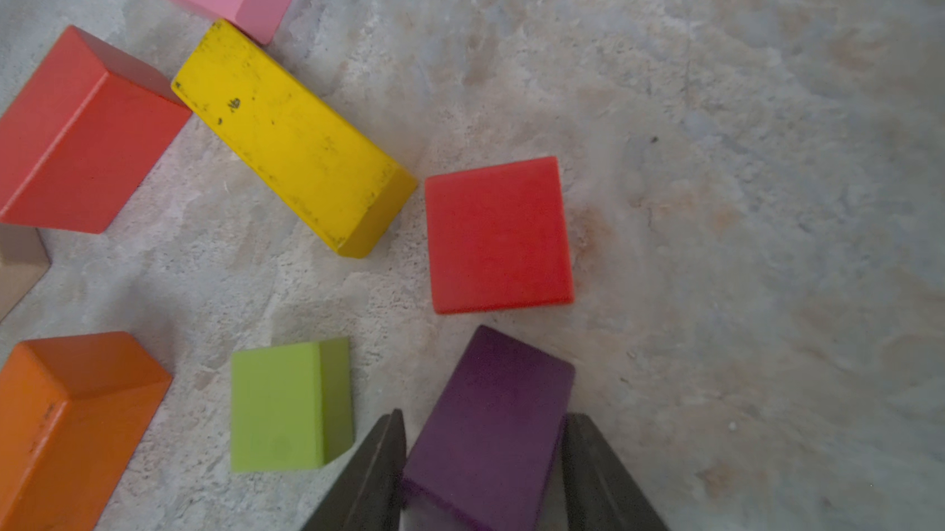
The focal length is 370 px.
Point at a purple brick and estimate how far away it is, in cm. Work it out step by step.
Position in the image: (483, 453)
Edge pixels: (432, 411), (554, 456)
Span in pixels = √((554 − 432)² + (456 − 411)²) = 130 px
Real span ≈ 2.8 cm
Distance from the camera = focal length × real span / span in pixels = 370 × 2.8 / 130 = 8.0 cm
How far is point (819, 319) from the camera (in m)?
0.090
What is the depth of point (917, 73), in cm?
9.2
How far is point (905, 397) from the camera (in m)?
0.084
